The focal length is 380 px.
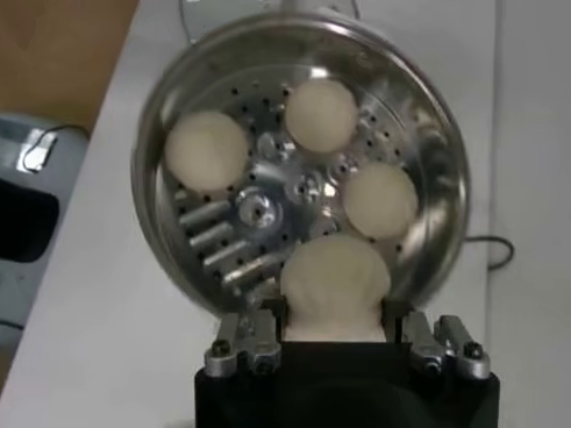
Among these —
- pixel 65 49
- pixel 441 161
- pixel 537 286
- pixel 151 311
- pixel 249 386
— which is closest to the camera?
pixel 249 386

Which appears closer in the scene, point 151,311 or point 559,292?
point 151,311

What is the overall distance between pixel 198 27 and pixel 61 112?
0.921m

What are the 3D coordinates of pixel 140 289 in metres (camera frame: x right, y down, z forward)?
(-0.178, 0.093, 0.484)

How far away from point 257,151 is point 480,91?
0.463 meters

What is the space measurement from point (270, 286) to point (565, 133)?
1.959ft

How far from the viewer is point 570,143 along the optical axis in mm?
617

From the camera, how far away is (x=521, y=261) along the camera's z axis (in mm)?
564

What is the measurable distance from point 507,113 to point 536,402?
45.0cm

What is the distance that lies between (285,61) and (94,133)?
294 mm

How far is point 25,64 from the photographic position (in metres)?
1.321

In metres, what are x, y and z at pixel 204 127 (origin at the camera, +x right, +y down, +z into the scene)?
(-0.071, -0.076, 0.343)

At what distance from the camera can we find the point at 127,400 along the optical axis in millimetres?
451

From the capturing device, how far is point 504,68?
640 mm

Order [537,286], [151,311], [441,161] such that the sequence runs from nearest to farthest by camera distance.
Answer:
[441,161], [151,311], [537,286]

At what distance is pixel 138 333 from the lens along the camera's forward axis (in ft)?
1.543

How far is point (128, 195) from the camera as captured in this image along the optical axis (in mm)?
516

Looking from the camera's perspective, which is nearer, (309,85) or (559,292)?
(309,85)

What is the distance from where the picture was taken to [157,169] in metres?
0.360

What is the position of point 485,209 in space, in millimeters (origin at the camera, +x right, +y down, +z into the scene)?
(317, -6, 578)

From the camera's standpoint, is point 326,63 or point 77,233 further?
point 77,233

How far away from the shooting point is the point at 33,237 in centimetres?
94.2

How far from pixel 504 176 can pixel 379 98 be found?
1.005 feet
